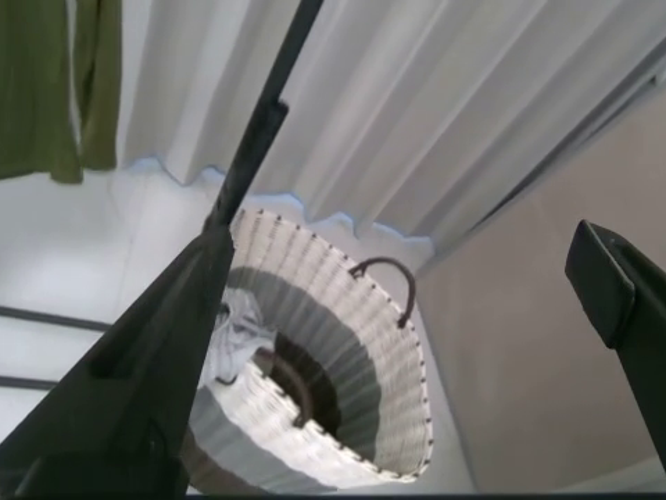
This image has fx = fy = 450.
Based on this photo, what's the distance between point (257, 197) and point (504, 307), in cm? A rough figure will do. My estimate is 83 cm.
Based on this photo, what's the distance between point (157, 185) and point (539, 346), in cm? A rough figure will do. My estimate is 112 cm.
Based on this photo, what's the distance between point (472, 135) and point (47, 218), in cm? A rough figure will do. My estimate is 115 cm.
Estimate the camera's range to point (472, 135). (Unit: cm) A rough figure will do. That's 135 cm.
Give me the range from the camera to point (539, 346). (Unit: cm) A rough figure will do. That's 113 cm.
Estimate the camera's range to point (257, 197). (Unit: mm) It's 1467 mm away.
